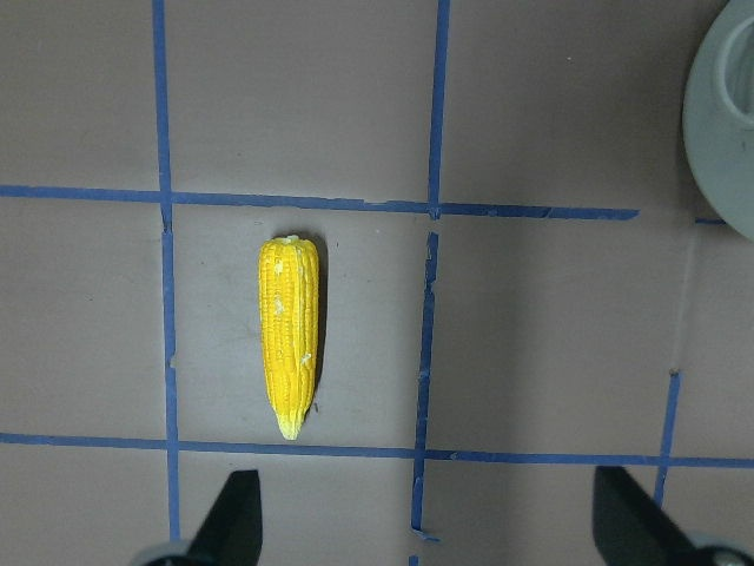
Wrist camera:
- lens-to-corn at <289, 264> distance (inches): 17.6
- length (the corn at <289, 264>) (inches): 7.2
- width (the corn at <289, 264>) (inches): 1.8
